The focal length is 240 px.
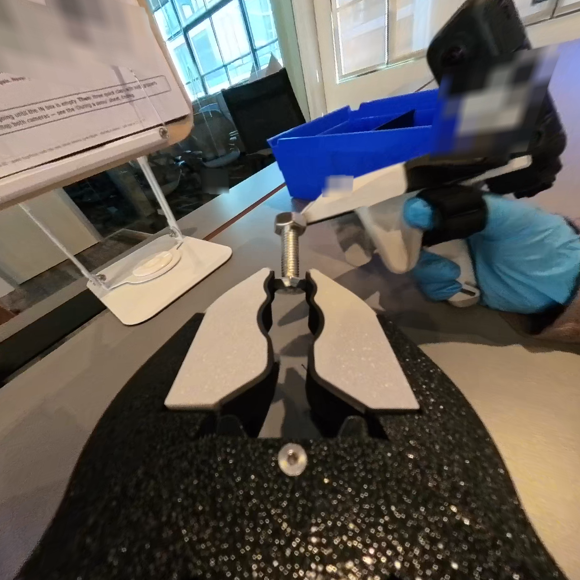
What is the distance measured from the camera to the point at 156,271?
0.357m

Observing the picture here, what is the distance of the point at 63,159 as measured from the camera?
263 mm

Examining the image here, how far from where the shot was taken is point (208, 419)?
2.43 inches

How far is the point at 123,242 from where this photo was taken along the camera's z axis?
2912mm

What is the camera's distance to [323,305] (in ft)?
0.328

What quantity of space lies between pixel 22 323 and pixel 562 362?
1.959 feet

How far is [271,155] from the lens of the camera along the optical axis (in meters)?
1.171

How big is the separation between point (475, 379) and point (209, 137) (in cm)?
385.3

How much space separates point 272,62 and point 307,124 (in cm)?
412.1

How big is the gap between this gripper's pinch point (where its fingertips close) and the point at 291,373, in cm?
8.6

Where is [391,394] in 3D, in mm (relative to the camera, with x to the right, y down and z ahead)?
(28, 28, 66)

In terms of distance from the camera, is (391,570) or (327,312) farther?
(327,312)

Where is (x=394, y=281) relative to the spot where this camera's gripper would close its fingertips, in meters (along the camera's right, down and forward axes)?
(0.101, 0.001, 0.090)

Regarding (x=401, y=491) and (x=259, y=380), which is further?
(x=259, y=380)

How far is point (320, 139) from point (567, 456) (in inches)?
14.36

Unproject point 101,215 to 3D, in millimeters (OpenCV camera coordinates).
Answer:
(-2467, -975, 3188)

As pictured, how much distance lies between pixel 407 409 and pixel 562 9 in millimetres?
4202

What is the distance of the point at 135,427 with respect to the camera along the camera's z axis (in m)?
0.058

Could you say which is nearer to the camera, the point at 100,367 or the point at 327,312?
the point at 327,312

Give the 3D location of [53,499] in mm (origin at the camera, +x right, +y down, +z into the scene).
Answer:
(-156, 138, 161)

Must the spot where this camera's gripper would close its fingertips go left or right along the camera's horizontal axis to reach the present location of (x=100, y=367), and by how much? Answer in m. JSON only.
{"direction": "left", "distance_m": 0.191}

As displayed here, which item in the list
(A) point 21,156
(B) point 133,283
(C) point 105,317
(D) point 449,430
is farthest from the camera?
(B) point 133,283

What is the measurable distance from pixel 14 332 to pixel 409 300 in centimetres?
51.1

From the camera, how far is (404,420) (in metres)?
0.060

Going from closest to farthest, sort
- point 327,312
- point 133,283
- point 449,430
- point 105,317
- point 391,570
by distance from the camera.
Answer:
point 391,570, point 449,430, point 327,312, point 105,317, point 133,283

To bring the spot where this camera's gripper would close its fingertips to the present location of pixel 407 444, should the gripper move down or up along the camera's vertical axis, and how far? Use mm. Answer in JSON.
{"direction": "down", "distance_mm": 45}

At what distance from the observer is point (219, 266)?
34.0cm
